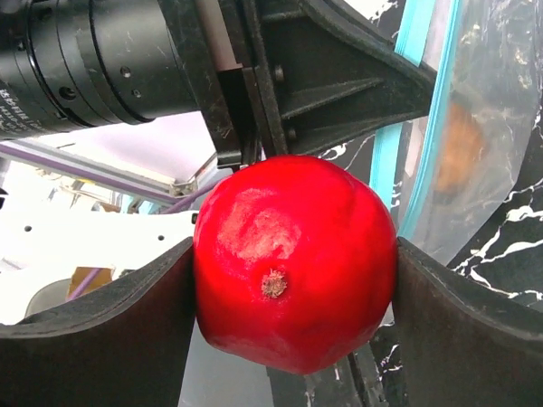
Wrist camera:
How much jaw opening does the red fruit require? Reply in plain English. Looks like 6.3 cm.
